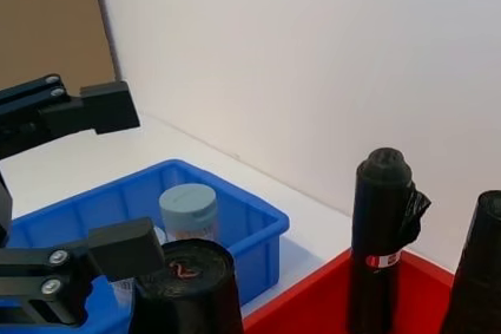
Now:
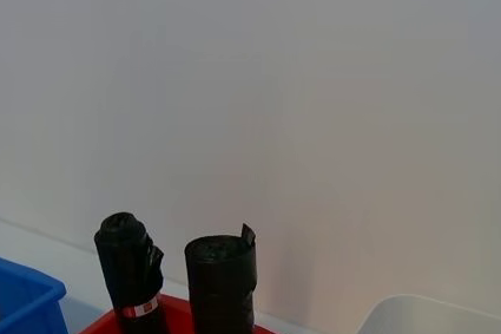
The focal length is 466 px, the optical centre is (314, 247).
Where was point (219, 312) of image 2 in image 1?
[500, 283]
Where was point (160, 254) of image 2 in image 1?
[427, 203]
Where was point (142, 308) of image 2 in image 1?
[386, 259]
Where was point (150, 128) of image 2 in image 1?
[400, 58]
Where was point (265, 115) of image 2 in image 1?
out of view
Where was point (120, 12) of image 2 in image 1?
out of view
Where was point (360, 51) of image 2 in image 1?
out of view
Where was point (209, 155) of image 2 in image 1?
[468, 96]
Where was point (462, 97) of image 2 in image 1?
out of view
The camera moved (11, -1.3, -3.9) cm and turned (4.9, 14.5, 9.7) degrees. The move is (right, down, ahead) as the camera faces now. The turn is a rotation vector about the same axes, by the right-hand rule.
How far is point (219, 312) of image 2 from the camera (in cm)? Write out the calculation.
Match in image 1: (500, 283)
Lens distortion: small
Without the rotation = (500, 283) rotated by (-4.9, -14.5, -9.7) degrees = (381, 299)
Shift in x = 381 - 219 = 162 px
Pixels from centre = 381 - 314 = 67 px
Depth = (focal length * move right - pixels from centre * move ahead) / shift = (466 * 11 - 67 * (-3.9)) / 162 = (5126 - (-261.3)) / 162 = 5387.3 / 162 = 33.3 cm
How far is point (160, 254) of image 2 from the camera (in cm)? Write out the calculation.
Match in image 1: (427, 203)
Lens distortion: small
Without the rotation = (427, 203) rotated by (-4.9, -14.5, -9.7) degrees = (302, 236)
Shift in x = 302 - 160 = 142 px
Pixels from centre = 302 - 314 = -12 px
Depth = (focal length * move right - pixels from centre * move ahead) / shift = (466 * 11 - (-12) * (-3.9)) / 142 = (5126 - 46.8) / 142 = 5079.2 / 142 = 35.8 cm
